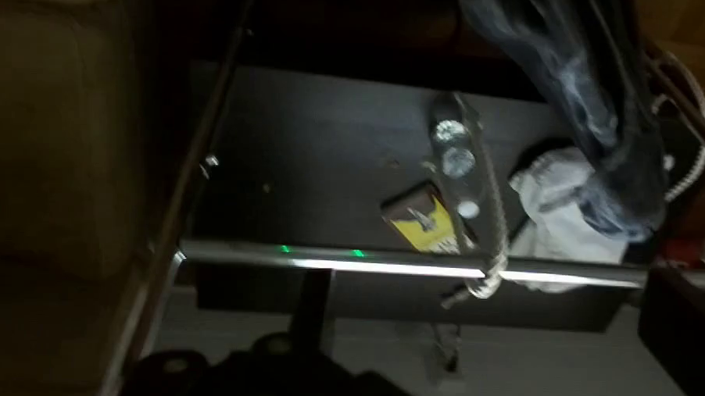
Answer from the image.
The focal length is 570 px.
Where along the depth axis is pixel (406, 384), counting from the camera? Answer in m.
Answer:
1.430 m
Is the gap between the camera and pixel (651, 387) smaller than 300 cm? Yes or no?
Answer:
yes
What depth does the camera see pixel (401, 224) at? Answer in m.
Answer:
1.019 m
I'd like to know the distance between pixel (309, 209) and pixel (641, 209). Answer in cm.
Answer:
57.6 cm
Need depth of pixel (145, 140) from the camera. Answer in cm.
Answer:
110.2 cm
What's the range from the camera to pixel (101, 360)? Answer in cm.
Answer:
99.3 cm
